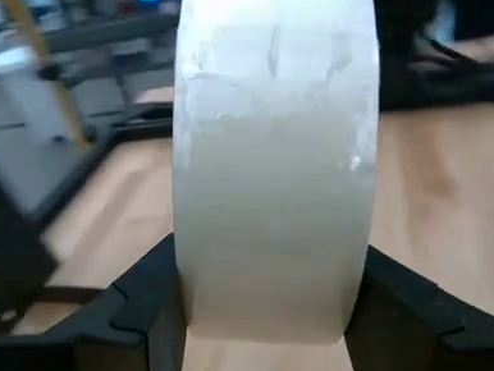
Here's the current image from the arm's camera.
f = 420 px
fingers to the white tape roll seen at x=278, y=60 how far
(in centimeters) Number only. 5.3
